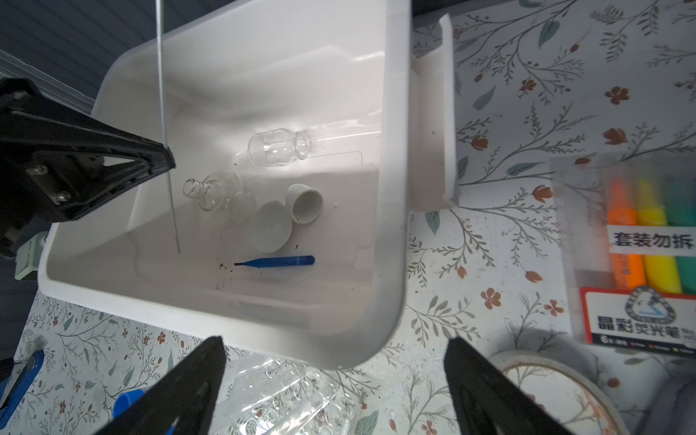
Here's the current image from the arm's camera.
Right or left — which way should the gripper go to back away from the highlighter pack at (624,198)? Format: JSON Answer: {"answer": "left"}
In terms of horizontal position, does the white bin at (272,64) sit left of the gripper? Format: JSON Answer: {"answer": true}
